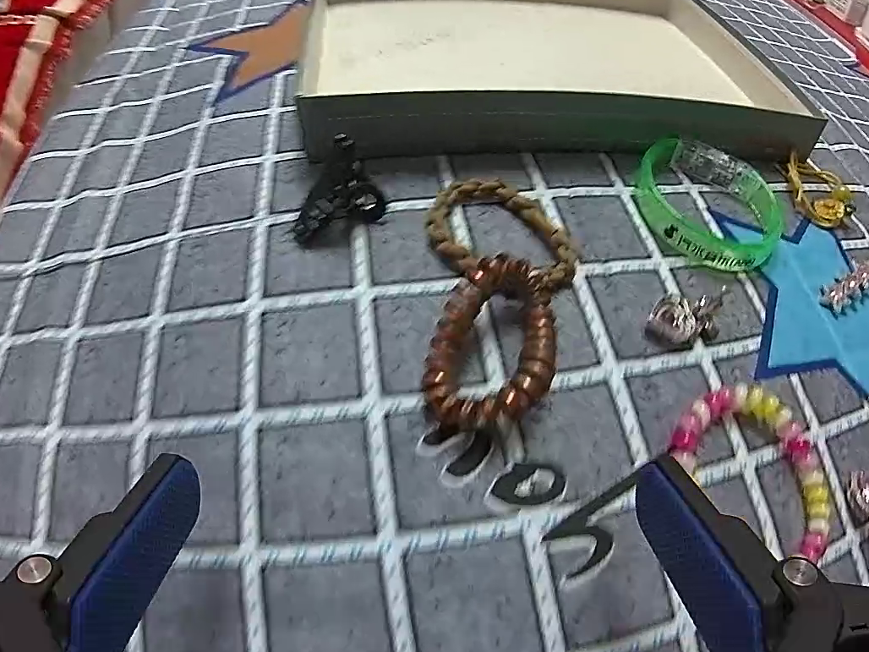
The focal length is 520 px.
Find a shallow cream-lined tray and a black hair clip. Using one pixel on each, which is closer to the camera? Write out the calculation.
Shallow cream-lined tray: at (434, 52), depth ≈ 28.3 cm
Black hair clip: at (346, 189), depth ≈ 19.6 cm
Compare the depths: 19.6 < 28.3
Answer: black hair clip
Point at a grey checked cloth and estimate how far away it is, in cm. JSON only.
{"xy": [368, 644], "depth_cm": 11.5}
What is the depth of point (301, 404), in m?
0.157
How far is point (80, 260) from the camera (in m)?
0.195
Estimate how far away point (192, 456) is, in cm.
14.6
